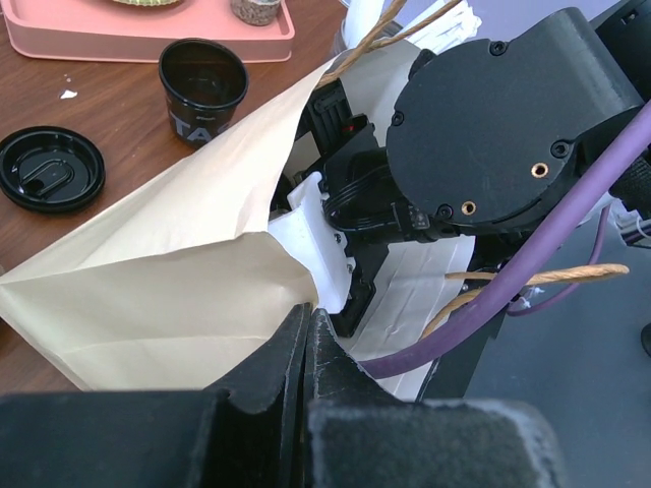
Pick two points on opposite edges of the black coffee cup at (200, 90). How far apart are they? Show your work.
Real span ≈ 8.5 cm
Edge pixels: (167, 98), (247, 80)
Apparent span = √((247 - 167)² + (98 - 80)²) = 82 px
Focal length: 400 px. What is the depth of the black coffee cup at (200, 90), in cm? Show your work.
Distance from the camera = focal length × real span / apparent span = 400 × 8.5 / 82 = 41.5 cm
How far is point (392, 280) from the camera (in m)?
0.272
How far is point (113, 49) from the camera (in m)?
0.465
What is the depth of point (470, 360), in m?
0.509
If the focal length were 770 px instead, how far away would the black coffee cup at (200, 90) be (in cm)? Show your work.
Distance from the camera = focal length × real span / apparent span = 770 × 8.5 / 82 = 79.8 cm
